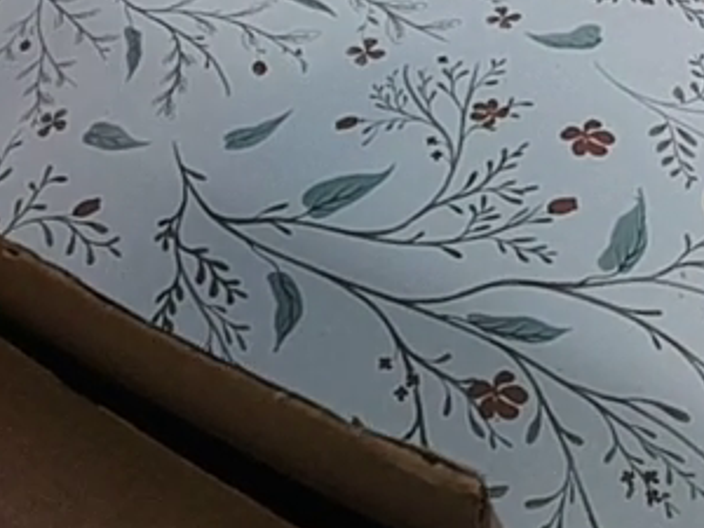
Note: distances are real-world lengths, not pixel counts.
What is the Euclidean distance between the spot at pixel 571,479 and the spot at pixel 221,414? Tell me briefly.
Close to 12.2 centimeters.
Less than 50 centimeters between the lens and the spot at pixel 332,15? (yes/no)
yes
Tell me the distance from the camera to the spot at pixel 465,447. Tell me briefly.
Its depth is about 21.3 centimeters.
Find the distance between the spot at pixel 264,184 and the camera. Tell me briefly.
Looks like 27.4 centimeters.
distance from camera to the spot at pixel 76,416? Tell me briefly.
Its depth is about 13.2 centimeters.
Camera distance of the spot at pixel 702,425? Tell me briefly.
Its depth is about 20.0 centimeters.
